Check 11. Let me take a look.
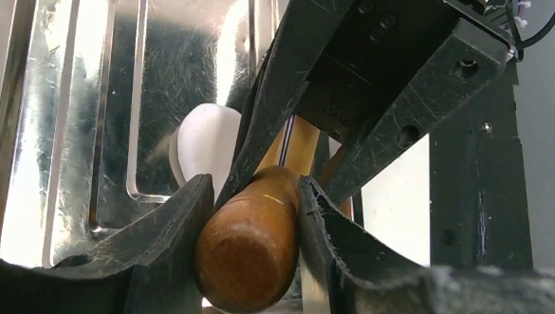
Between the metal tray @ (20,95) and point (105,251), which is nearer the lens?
point (105,251)
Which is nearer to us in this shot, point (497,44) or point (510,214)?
point (497,44)
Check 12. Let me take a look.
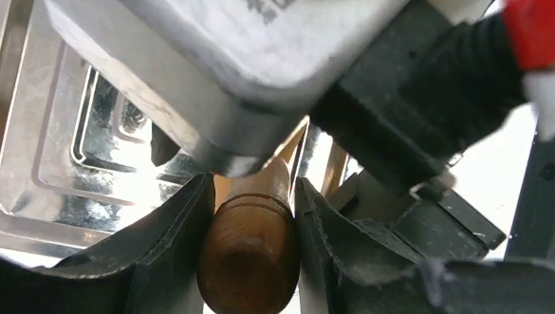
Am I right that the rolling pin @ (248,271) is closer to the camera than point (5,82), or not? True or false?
true
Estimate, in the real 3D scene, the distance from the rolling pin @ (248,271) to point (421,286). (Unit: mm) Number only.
75
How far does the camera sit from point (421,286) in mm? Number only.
36
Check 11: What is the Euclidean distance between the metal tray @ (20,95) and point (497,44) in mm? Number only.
254
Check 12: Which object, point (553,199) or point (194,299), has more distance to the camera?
point (553,199)
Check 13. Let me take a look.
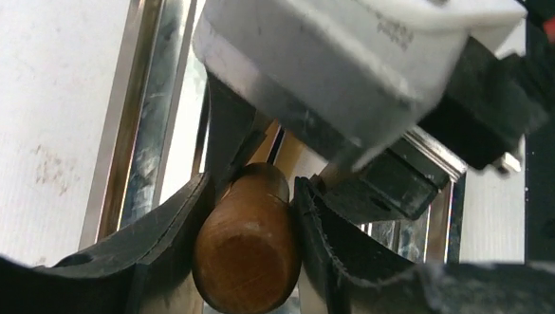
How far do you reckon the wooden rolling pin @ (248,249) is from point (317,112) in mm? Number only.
45
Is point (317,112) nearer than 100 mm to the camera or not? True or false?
true
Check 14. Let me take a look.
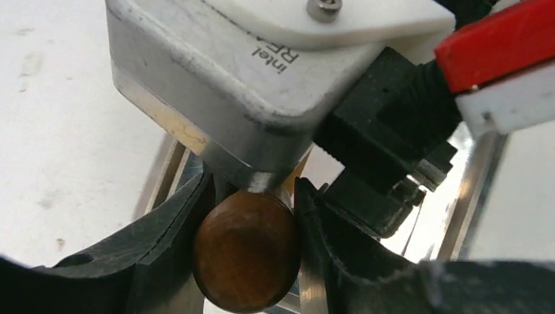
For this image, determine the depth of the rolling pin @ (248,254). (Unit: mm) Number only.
100
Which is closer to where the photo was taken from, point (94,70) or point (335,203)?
point (335,203)
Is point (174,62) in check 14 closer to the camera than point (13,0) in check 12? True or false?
true
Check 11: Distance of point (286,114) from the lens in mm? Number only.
162
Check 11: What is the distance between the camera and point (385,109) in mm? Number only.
154
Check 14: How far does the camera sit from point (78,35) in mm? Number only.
357
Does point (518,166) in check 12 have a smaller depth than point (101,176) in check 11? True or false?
false
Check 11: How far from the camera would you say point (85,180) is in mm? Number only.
250
